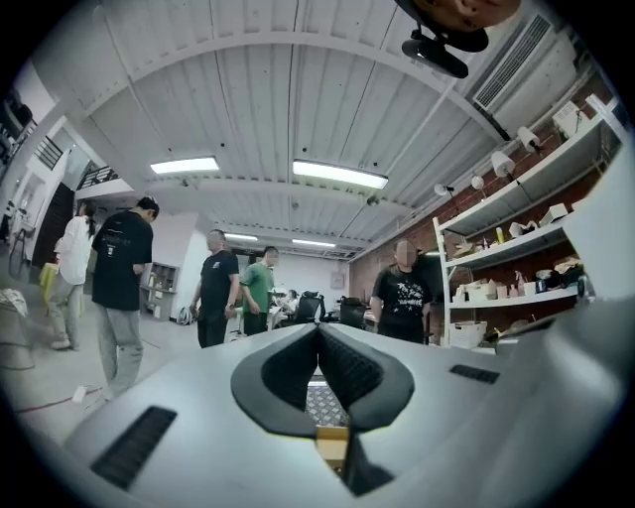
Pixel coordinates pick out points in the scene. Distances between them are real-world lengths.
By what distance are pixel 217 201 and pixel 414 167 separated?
393.9 centimetres

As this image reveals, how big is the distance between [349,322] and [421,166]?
2.90m

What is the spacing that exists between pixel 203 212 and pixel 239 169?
2.30 meters

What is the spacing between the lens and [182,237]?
3.10m

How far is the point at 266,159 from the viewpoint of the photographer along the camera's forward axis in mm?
1952

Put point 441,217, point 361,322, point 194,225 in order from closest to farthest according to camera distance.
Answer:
1. point 441,217
2. point 361,322
3. point 194,225

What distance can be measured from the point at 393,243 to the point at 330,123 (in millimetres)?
2787

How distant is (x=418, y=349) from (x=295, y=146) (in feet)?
7.40

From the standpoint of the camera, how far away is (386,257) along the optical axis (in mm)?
3496

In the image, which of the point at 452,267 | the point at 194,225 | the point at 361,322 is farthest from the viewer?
the point at 194,225

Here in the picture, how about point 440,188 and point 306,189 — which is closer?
point 440,188

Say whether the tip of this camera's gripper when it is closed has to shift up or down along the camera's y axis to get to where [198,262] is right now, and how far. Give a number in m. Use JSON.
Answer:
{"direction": "down", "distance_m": 0.242}

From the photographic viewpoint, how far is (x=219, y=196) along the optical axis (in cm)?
282.5

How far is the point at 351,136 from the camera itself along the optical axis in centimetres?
154.4

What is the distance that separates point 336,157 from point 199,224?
387.1 centimetres

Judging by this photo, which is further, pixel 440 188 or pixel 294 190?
pixel 294 190

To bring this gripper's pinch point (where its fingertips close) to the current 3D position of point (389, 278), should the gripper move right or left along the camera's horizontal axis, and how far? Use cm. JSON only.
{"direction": "right", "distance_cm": 56.4}

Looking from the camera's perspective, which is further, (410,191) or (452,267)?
(410,191)

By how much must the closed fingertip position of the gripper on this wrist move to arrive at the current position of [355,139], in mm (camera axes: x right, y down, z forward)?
(485, -1461, 1464)

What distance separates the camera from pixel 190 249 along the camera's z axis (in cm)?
316.6

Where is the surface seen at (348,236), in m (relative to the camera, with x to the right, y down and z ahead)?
(0.993, -0.469, 4.470)

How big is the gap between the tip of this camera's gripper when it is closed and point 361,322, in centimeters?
283.9

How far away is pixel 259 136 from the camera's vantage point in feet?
5.19

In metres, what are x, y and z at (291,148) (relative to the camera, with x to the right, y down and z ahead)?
(-0.337, -1.407, 1.773)

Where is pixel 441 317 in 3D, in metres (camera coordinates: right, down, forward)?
(1.834, 0.959, 1.717)

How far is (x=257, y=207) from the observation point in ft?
10.70

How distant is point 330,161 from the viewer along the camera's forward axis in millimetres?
1953
